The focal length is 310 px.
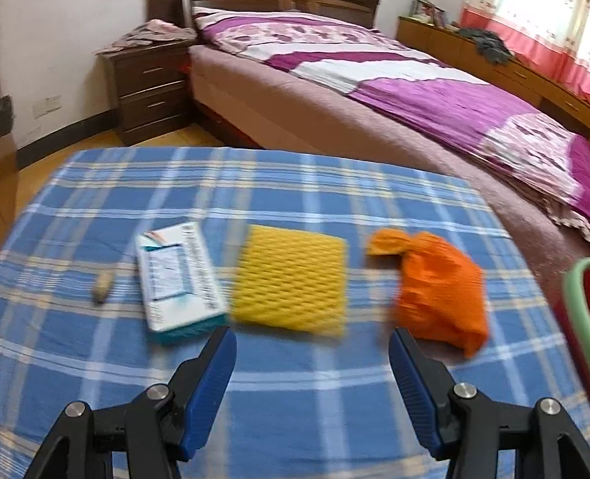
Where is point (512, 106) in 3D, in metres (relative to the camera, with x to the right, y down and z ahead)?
(1.129, -0.724, 1.203)

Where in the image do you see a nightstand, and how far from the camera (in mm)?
(147, 90), 1297 mm

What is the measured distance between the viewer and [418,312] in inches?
7.15

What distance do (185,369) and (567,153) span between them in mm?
1363

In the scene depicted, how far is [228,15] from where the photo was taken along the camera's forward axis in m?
1.391

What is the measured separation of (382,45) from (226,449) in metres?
2.329

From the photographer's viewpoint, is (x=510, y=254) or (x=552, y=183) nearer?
(x=510, y=254)

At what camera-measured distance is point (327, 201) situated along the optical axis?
0.305 meters

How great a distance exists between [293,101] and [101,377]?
0.963 meters

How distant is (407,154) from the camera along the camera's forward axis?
72.5 cm

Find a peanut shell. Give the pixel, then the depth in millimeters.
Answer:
(101,290), 188 millimeters

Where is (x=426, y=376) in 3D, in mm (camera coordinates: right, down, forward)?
(39, 41, 79)

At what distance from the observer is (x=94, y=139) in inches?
57.34

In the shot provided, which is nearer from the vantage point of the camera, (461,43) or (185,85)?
(185,85)

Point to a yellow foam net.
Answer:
(291, 280)

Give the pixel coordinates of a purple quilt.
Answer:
[419, 87]

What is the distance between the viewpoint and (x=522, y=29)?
1.881 m

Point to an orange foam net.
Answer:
(439,294)

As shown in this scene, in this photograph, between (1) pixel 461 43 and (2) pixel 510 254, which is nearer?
(2) pixel 510 254

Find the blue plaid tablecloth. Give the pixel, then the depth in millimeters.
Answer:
(309,401), 164 millimeters

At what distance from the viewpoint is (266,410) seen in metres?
0.158

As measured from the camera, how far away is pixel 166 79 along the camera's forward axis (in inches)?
52.28

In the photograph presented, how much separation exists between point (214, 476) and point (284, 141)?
104.4 centimetres
